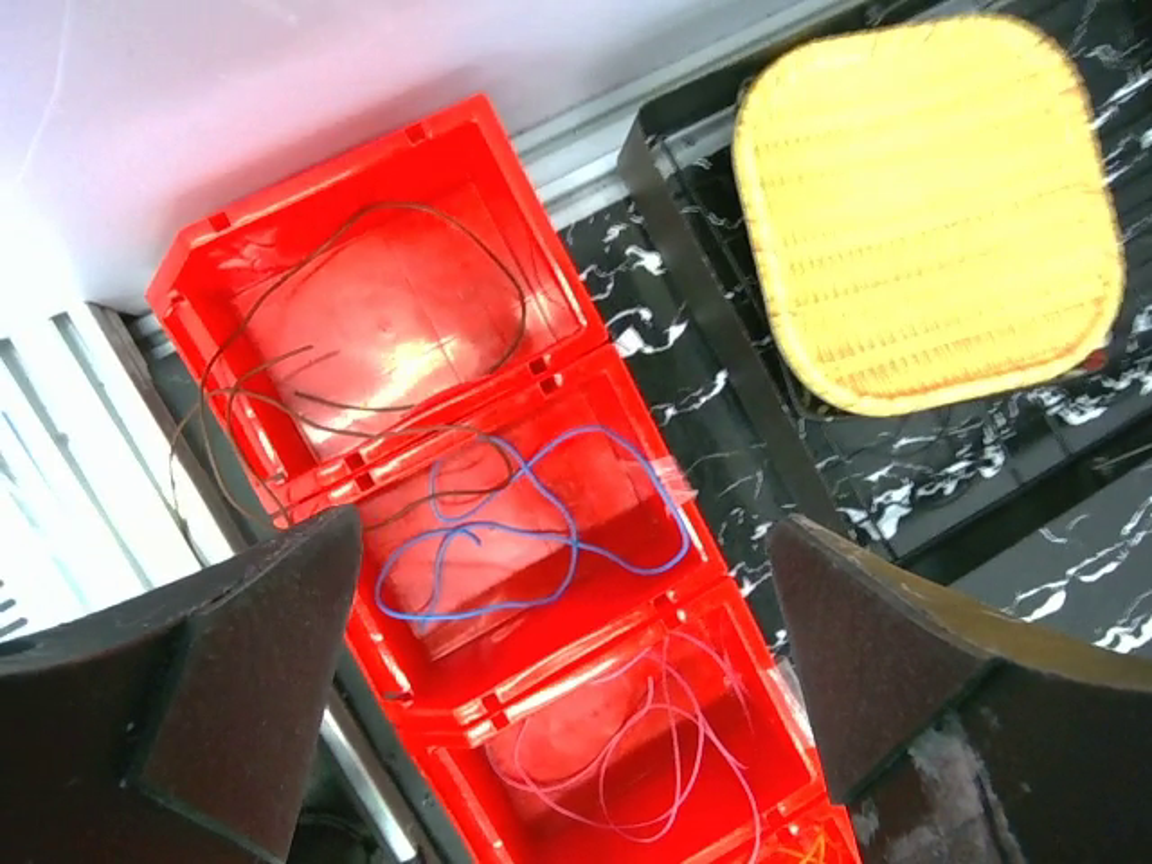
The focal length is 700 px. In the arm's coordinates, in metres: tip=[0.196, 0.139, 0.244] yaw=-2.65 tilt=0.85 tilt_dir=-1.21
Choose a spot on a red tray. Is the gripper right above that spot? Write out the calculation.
Red tray: pixel (405, 314)
Spot straight below the gripper: (510, 461)
Offset right in the picture ≈ -0.056 m
Offset up in the picture ≈ 0.078 m
Picture right, in the arm's axes = (cos(yaw), sin(yaw)) = (cos(-2.65), sin(-2.65)) = (-0.882, -0.472)
Picture up, in the arm's axes = (-sin(yaw), cos(yaw)) = (0.472, -0.882)
Move = offset right * picture right + offset up * picture up = -0.056 * (-0.882, -0.472) + 0.078 * (0.472, -0.882) = (0.086, -0.042) m
Goal = tip + move = (0.196, 0.139) + (0.086, -0.042) = (0.282, 0.097) m
Distance to move = sqrt(0.086^2 + (-0.042)^2) = 0.096 m
Lined up (within 0.02 m)? 0.096 >= 0.02, so no
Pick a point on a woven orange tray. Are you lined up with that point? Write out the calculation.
Woven orange tray: pixel (933, 233)
Spot straight below the gripper: (510, 461)
Offset right in the picture ≈ 0.228 m
Offset up in the picture ≈ 0.127 m
Picture right, in the arm's axes = (cos(yaw), sin(yaw)) = (cos(-2.65), sin(-2.65)) = (-0.882, -0.472)
Picture up, in the arm's axes = (-sin(yaw), cos(yaw)) = (0.472, -0.882)
Move = offset right * picture right + offset up * picture up = 0.228 * (-0.882, -0.472) + 0.127 * (0.472, -0.882) = (-0.141, -0.220) m
Goal = tip + move = (0.196, 0.139) + (-0.141, -0.220) = (0.055, -0.081) m
Distance to move = sqrt((-0.141)^2 + (-0.220)^2) = 0.261 m
Lined up (within 0.02 m)? 0.261 >= 0.02, so no
